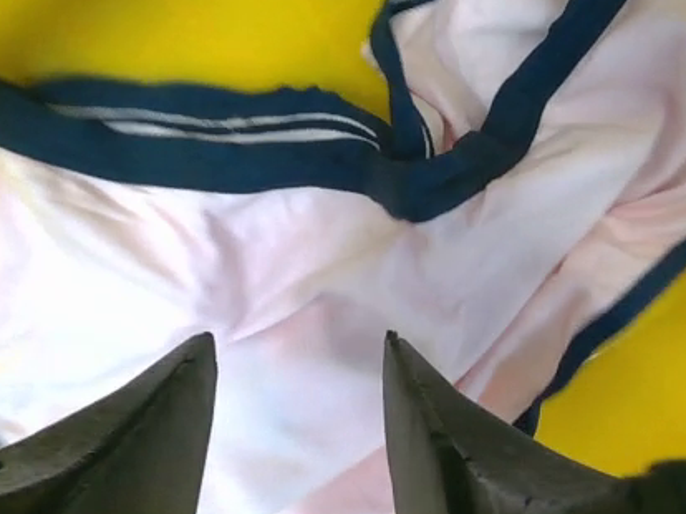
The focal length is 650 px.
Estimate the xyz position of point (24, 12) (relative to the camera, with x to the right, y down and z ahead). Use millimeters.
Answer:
(-85, -65, 171)

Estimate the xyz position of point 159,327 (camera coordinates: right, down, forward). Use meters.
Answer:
(-0.061, 0.024, 0.215)

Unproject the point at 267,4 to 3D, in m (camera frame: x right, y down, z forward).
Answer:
(-0.022, -0.072, 0.186)

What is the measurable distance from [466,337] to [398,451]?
97 millimetres

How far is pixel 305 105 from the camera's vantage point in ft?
0.650

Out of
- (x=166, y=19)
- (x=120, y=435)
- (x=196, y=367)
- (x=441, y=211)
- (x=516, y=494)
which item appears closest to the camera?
(x=516, y=494)

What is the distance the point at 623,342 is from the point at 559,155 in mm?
93

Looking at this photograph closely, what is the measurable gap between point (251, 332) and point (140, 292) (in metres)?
0.039

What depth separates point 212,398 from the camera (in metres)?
0.150

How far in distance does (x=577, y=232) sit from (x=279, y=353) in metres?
0.105

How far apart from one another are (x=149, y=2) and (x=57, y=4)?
0.025 meters

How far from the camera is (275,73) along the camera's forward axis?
19.5cm

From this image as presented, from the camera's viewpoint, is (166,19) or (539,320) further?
(539,320)

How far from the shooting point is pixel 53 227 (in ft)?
0.662

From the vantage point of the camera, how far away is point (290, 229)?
211mm

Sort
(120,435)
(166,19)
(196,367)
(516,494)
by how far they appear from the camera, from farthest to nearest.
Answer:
(166,19), (196,367), (120,435), (516,494)

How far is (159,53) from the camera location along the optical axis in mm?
188

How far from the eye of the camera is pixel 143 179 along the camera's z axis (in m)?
0.196

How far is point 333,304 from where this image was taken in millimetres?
215

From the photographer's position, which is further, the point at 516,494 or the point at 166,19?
the point at 166,19

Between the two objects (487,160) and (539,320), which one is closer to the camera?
(487,160)

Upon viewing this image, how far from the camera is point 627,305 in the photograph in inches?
9.01

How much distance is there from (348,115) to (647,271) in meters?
0.115
